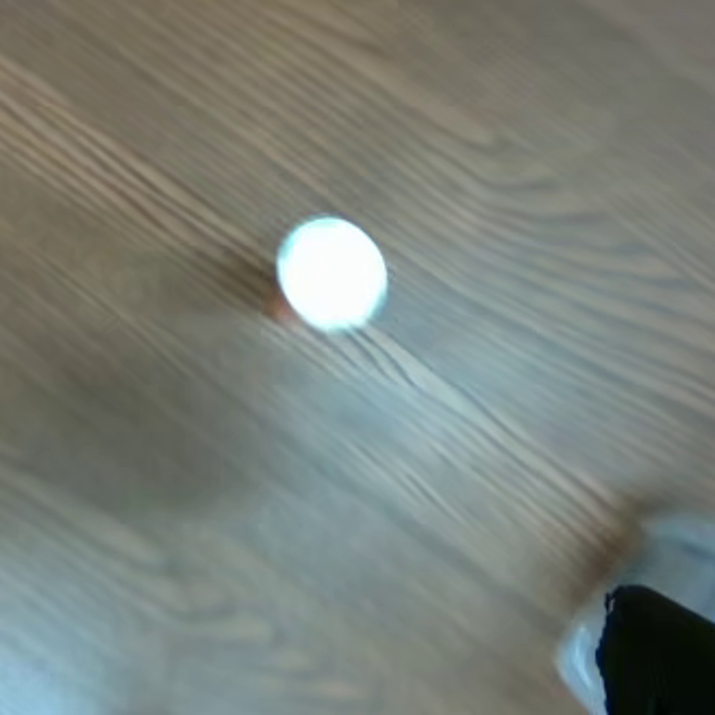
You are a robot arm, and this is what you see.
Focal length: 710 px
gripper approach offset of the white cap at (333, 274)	6.0 in
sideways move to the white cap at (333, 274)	1.0 in to the right
